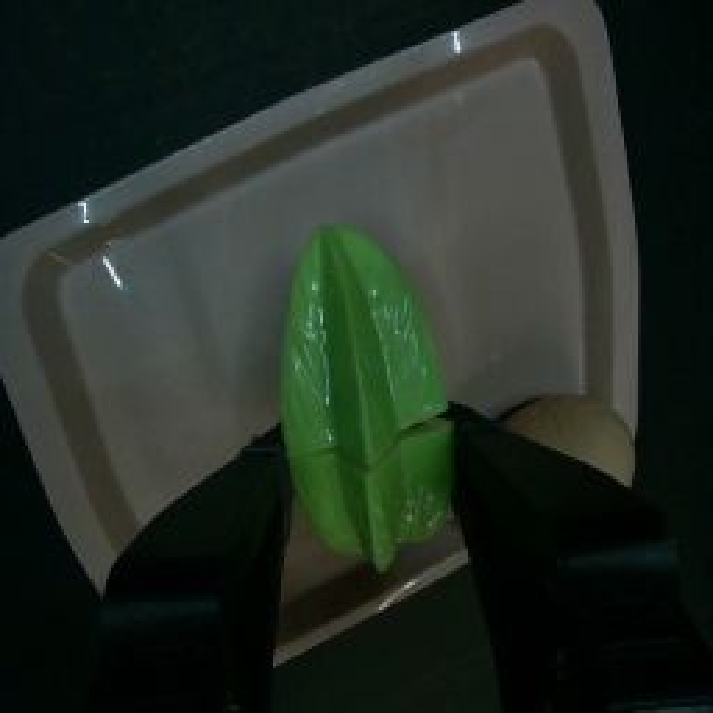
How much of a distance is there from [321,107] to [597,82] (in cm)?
11.1

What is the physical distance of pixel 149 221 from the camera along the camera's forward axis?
6.34 inches

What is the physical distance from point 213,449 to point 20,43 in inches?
5.05

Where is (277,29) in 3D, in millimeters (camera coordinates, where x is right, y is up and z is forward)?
(-30, 93, 162)

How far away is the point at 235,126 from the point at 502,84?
4.19 inches

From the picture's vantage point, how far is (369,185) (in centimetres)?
17.3

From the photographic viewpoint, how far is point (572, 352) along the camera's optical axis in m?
0.200

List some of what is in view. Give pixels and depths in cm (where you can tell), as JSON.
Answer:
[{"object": "starfruit", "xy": [363, 391]}, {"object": "plate", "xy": [165, 307], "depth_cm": 16.8}]

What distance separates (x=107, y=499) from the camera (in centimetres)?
17.1

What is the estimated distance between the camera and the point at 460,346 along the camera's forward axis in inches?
7.48

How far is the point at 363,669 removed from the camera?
208 millimetres

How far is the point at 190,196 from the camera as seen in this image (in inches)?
6.39

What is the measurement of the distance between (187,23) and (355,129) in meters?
0.067

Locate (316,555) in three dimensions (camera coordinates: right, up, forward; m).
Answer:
(-0.018, -0.064, 0.191)

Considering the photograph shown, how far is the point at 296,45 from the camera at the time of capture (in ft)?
0.537
